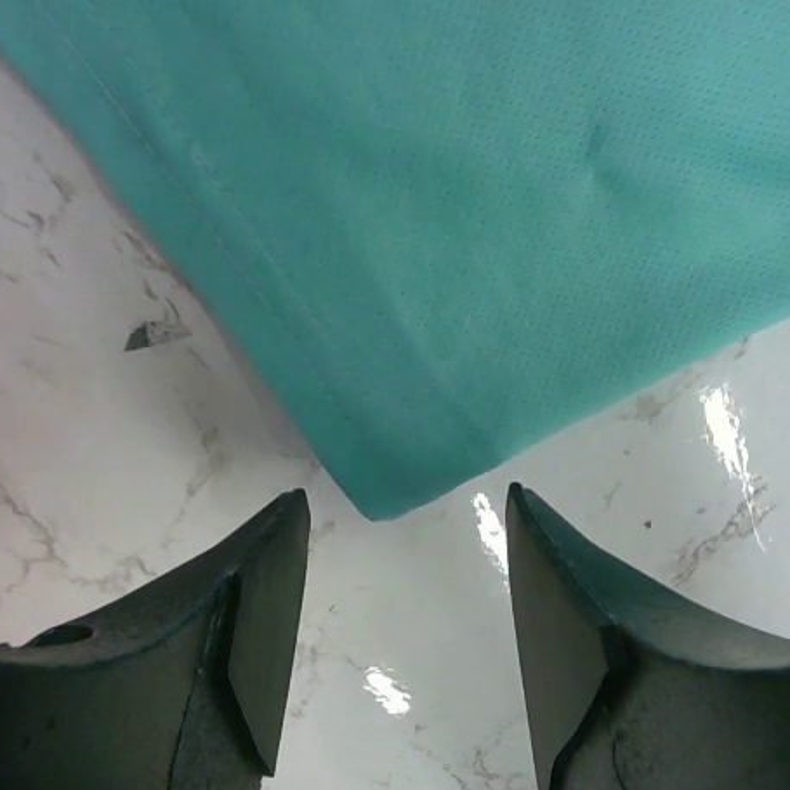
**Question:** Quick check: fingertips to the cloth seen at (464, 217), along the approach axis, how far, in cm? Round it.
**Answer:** ~4 cm

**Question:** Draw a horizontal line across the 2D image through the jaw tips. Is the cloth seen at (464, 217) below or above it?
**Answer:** Above

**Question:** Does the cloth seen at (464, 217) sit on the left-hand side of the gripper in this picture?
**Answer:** No

